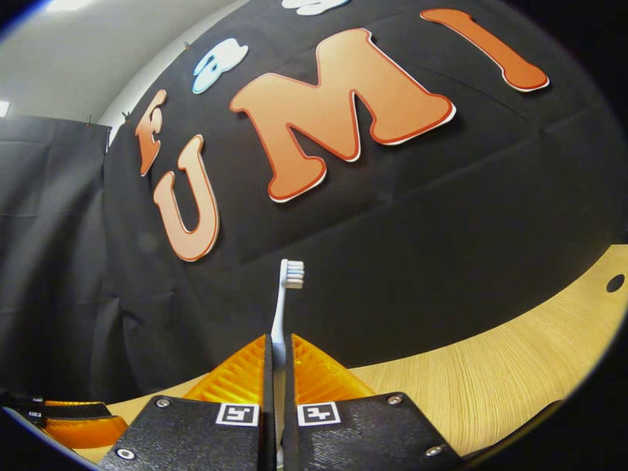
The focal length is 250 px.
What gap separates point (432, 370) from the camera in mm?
295

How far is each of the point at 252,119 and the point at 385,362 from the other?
58.1 cm

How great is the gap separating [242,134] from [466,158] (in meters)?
0.412

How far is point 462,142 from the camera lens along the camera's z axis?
11.26 inches

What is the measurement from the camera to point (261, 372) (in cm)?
9.6

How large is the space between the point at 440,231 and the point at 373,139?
181mm

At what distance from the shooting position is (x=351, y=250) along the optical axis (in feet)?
1.248

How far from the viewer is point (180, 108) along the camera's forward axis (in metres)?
0.557

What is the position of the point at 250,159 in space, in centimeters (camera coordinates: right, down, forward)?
(-11.8, -16.7, 44.4)

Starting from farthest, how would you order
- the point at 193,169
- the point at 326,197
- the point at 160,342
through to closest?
the point at 160,342, the point at 193,169, the point at 326,197

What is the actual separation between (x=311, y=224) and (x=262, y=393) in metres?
0.338

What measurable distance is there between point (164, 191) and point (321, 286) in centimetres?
54.5

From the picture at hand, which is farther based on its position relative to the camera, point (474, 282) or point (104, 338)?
point (104, 338)

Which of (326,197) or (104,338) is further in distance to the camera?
(104,338)

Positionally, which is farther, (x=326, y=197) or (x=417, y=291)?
(x=326, y=197)

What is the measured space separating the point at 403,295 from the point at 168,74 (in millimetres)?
1061

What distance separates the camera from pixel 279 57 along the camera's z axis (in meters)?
0.395

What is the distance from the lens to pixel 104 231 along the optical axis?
27.41 inches

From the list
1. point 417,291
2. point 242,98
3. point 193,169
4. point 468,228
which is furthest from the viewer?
point 193,169

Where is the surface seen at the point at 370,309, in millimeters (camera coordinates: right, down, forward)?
(94, 133, 377)

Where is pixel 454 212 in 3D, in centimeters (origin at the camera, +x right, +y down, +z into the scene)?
(20.1, -3.5, 30.9)

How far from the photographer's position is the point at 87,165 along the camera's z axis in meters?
0.676

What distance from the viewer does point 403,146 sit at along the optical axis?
0.324m
